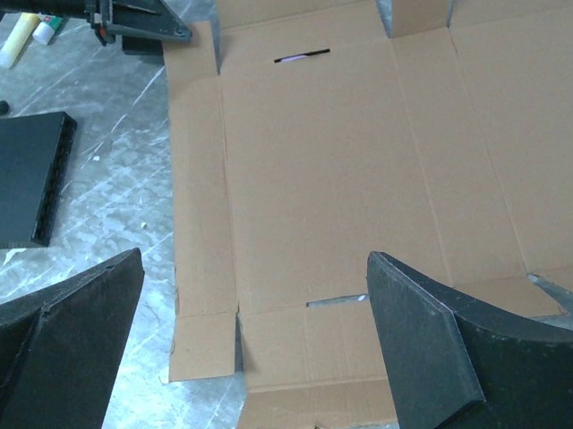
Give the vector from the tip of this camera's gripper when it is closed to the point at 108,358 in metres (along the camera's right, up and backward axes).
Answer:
(-0.042, -0.026, 0.033)

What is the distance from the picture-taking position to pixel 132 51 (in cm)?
45.0

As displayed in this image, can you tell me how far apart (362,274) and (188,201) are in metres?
0.186

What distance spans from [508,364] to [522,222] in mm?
316

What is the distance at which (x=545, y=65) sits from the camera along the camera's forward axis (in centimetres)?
38.1

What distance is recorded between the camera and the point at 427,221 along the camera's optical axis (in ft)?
1.140

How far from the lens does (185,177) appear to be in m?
0.404

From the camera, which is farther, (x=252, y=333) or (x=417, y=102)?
(x=417, y=102)

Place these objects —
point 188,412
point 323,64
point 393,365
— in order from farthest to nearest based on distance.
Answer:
point 323,64, point 188,412, point 393,365

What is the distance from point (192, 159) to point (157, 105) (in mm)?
95

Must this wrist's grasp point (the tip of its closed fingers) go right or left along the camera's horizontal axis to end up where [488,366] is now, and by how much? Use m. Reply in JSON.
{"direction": "right", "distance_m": 0.048}

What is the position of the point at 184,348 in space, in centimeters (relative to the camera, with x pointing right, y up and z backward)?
(-8.8, -11.5, -33.0)

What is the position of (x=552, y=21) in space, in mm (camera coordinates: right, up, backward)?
(267, 195, -398)

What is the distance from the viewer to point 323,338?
12.88 inches

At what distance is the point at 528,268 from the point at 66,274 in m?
0.429

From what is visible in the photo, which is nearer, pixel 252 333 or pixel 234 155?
pixel 252 333

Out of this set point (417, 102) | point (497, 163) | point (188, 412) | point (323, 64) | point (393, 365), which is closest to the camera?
point (393, 365)

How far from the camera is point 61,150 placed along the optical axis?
1.422 ft

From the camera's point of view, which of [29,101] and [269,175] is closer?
[269,175]

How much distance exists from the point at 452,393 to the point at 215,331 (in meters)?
0.282

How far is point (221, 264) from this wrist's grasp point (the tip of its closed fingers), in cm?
22.4

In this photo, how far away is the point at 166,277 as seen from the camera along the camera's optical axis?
0.371 meters

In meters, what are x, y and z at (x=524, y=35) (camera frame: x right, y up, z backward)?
(0.239, 0.181, -0.397)

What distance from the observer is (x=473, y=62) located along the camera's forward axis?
39.7 cm

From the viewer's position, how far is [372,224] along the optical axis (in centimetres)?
35.5

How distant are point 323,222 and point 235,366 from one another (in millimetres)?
149

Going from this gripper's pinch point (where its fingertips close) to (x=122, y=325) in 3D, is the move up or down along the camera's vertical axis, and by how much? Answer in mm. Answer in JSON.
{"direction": "down", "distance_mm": 19}
